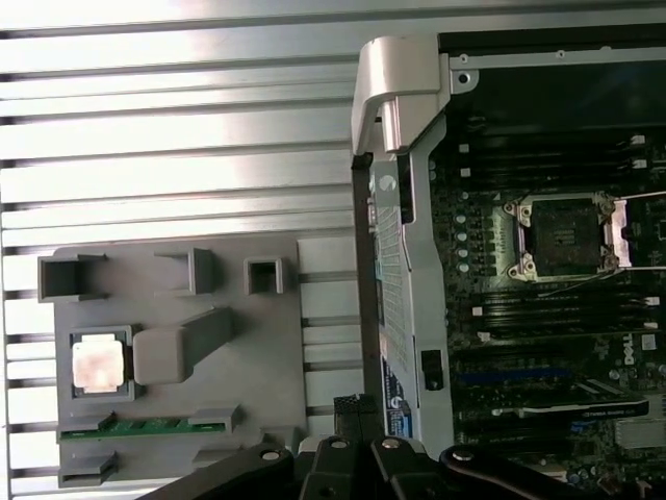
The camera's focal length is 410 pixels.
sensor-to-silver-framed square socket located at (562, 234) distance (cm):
35
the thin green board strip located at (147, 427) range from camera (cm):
34
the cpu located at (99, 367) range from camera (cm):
35
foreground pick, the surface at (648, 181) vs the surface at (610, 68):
surface at (610, 68)
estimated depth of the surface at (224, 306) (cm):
36
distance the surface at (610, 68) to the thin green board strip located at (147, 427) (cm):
41
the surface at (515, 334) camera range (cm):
35
